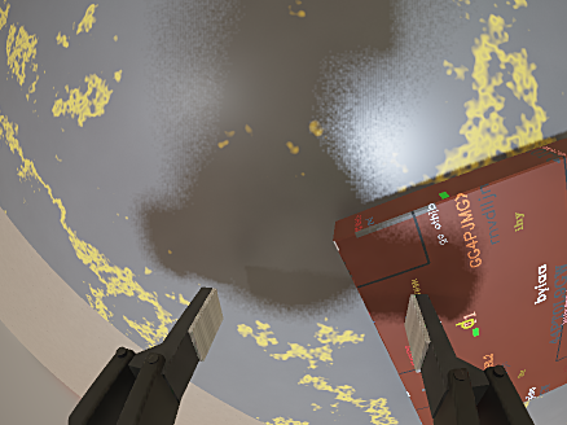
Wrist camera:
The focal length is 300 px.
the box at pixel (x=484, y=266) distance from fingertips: 8.0 cm
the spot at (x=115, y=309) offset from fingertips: 15.6 cm to the left / 4.2 cm down / 3.2 cm forward
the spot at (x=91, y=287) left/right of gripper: left
